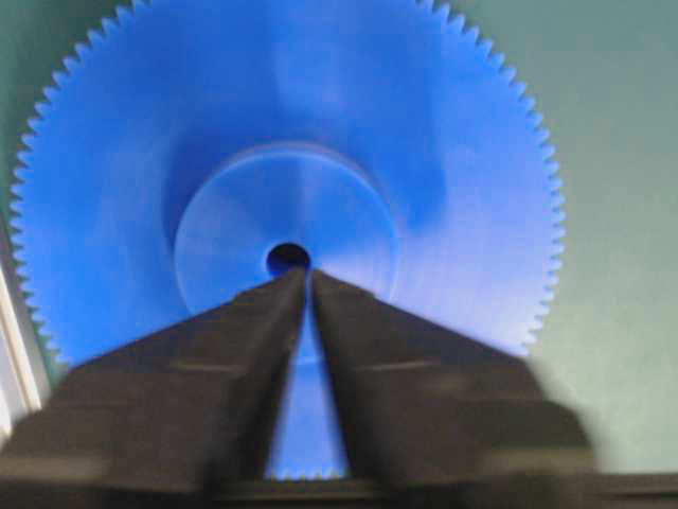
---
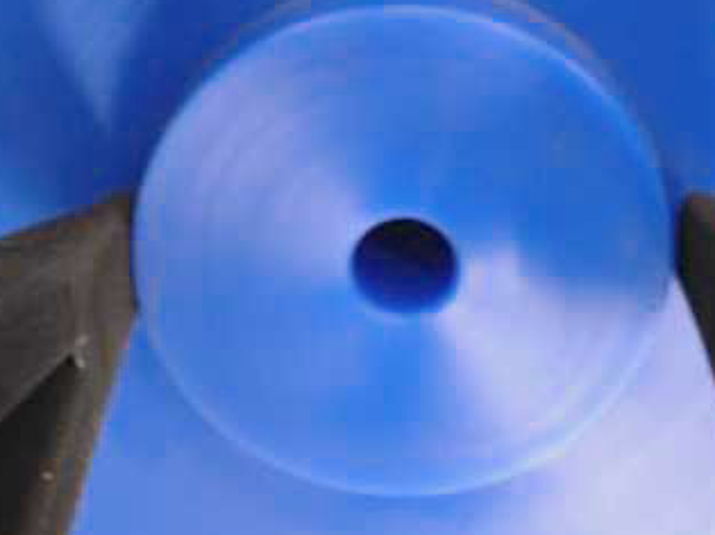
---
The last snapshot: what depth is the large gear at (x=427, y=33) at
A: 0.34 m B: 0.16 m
B
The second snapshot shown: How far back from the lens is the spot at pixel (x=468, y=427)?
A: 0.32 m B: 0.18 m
B
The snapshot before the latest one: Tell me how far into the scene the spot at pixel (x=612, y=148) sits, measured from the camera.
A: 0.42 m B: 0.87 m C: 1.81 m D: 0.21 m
D
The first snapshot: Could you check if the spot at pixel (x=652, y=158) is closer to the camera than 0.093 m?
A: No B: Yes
A
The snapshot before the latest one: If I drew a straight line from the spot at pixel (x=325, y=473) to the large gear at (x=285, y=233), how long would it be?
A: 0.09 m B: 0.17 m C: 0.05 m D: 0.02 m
A
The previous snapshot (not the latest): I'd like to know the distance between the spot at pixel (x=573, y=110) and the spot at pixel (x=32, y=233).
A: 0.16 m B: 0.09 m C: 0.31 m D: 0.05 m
A
